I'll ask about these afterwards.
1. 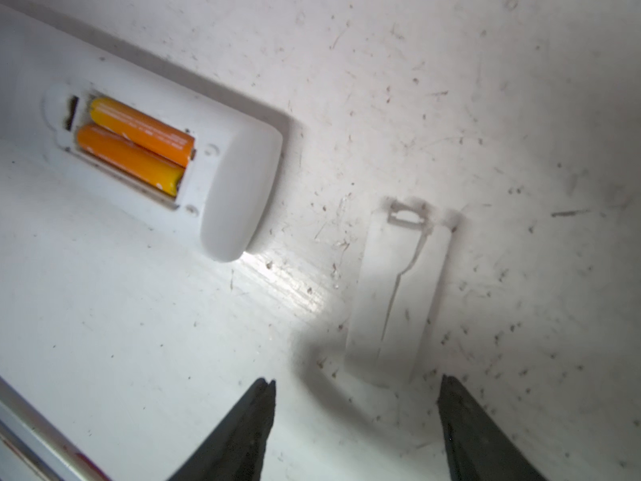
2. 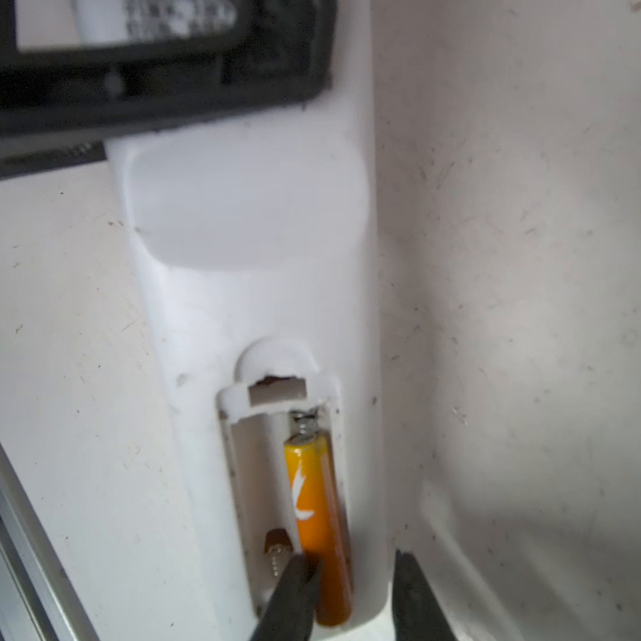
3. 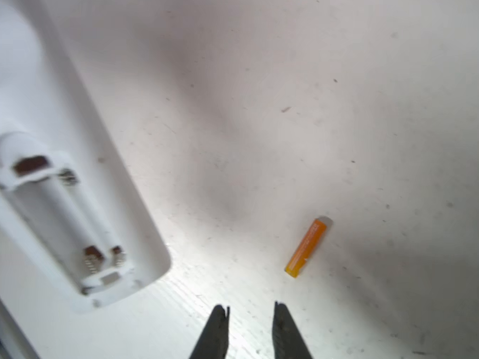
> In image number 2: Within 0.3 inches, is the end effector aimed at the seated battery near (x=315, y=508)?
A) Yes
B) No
B
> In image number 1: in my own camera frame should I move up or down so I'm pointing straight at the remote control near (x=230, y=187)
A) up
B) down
A
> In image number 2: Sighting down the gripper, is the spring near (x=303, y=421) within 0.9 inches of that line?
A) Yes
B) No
B
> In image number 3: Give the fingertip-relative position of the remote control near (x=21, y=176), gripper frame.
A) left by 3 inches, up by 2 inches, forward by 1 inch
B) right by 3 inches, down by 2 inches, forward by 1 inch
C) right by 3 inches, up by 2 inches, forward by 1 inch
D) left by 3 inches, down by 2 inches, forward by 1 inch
A
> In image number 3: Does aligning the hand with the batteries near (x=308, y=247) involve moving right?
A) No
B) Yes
B
